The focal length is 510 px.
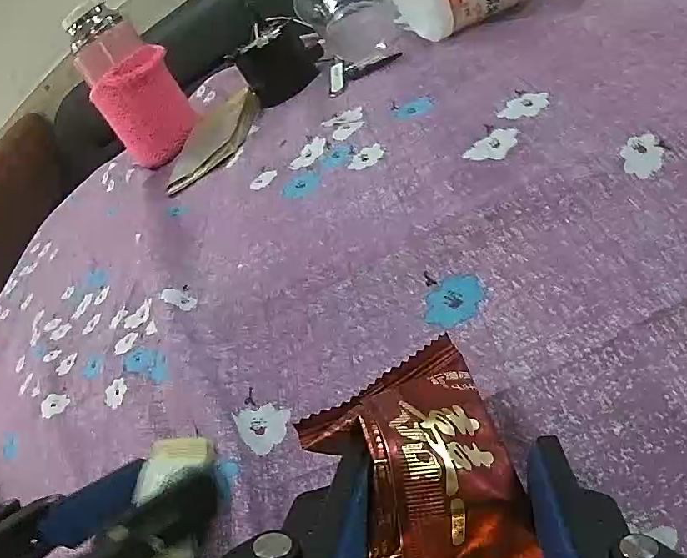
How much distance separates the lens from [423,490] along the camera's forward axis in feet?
0.34

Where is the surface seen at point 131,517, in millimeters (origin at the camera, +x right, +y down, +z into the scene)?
(-74, 75, 147)

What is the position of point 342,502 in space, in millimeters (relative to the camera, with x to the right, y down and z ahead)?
(-1, 42, 92)

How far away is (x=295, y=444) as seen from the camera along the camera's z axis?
0.17m

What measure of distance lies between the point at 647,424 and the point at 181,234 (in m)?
0.30

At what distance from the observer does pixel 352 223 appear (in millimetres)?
241

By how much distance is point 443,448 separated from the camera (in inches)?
4.33

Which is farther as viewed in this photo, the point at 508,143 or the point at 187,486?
the point at 508,143

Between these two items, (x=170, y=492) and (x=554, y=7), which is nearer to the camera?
(x=170, y=492)

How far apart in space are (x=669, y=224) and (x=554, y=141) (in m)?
0.07

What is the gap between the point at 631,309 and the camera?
0.14 meters

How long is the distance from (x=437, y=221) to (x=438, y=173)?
0.03 m

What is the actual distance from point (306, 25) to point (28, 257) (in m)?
0.48

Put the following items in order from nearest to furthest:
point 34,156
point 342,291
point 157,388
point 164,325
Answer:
1. point 342,291
2. point 157,388
3. point 164,325
4. point 34,156

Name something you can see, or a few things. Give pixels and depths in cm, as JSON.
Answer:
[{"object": "white packet", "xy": [173, 460], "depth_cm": 17.5}, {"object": "red foil snack packet", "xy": [441, 475], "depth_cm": 10.5}]

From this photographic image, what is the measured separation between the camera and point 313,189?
0.28 m

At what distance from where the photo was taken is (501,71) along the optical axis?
26.8 centimetres

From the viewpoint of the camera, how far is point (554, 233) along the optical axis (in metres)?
0.17
